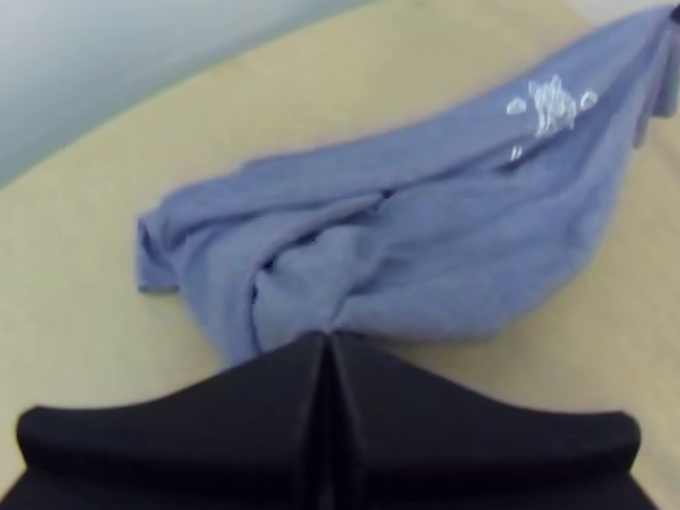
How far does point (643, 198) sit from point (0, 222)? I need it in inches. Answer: 26.8 inches
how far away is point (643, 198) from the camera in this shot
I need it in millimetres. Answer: 447 millimetres
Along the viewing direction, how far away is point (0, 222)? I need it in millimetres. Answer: 332 millimetres
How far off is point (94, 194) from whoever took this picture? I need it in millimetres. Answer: 360 millimetres
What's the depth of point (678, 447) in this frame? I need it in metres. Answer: 0.303 metres
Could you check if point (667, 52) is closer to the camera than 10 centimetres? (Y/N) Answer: N
